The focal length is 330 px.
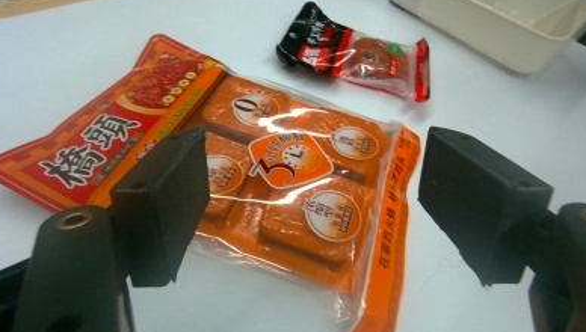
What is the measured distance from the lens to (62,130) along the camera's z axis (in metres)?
0.236

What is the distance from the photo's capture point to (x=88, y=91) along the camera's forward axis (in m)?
0.269

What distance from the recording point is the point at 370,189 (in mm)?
230

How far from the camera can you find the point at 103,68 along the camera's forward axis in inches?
11.36

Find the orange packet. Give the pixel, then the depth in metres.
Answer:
[278, 184], 0.212 metres

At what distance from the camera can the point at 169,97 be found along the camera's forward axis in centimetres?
26.6

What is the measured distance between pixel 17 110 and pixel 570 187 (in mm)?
455

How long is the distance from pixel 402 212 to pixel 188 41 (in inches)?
10.34

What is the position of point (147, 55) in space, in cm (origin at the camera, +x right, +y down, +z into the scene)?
(-13.2, -10.1, 29.6)

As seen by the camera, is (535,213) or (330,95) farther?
(330,95)

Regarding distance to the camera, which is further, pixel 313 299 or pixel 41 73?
pixel 41 73

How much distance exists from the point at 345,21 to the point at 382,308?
0.336m

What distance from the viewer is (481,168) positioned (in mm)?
79

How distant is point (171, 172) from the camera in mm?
82

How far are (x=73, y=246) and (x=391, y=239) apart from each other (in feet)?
0.616

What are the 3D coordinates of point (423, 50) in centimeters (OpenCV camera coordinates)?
(14.0, -12.4, 34.8)

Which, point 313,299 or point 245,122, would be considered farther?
point 245,122

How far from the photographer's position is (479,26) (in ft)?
1.220
